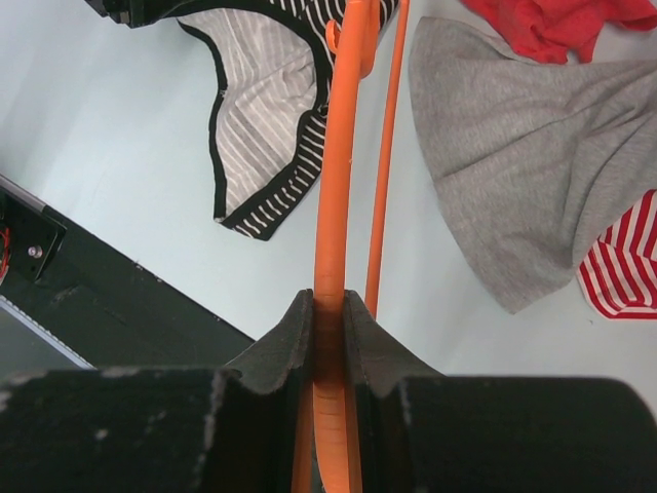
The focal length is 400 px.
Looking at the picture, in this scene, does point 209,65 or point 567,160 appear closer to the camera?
point 567,160

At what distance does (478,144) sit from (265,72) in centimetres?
21.8

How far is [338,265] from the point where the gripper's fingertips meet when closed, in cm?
2.1

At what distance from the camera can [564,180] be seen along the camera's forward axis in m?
0.314

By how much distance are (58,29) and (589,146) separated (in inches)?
22.39

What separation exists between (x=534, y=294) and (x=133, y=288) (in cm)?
38.8

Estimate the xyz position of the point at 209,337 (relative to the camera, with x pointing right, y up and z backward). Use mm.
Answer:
(-124, -89, -402)

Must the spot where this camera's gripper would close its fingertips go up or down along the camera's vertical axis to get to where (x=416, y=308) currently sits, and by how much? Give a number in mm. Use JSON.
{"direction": "down", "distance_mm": 36}

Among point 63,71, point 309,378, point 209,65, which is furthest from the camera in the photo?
point 63,71

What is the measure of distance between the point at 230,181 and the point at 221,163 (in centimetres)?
1.8

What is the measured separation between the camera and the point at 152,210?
42.6cm

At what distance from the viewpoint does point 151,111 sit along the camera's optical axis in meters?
0.431

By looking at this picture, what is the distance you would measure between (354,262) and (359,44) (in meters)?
0.242

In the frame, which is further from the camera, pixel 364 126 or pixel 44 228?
pixel 44 228

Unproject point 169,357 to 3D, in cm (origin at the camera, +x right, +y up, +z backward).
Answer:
(-16.8, -11.2, -41.0)

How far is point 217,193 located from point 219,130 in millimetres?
58

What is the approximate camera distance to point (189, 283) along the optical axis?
0.411 metres

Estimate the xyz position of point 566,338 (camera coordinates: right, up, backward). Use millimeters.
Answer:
(192, -74, -328)

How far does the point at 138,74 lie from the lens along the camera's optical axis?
0.437 meters

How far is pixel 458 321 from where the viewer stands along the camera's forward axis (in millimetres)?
349

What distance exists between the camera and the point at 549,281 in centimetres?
31.6

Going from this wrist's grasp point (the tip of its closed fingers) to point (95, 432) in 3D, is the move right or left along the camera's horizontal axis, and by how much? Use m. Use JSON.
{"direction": "left", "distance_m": 0.018}

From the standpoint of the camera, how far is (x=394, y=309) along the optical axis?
362mm

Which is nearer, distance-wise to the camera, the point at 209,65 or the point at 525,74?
the point at 525,74

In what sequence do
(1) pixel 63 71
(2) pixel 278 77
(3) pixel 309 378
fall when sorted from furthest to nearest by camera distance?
(1) pixel 63 71, (2) pixel 278 77, (3) pixel 309 378

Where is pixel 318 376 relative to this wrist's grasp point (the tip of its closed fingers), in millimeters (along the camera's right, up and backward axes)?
(-3, -22, 27)

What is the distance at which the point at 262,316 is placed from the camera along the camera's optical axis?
39.2 centimetres
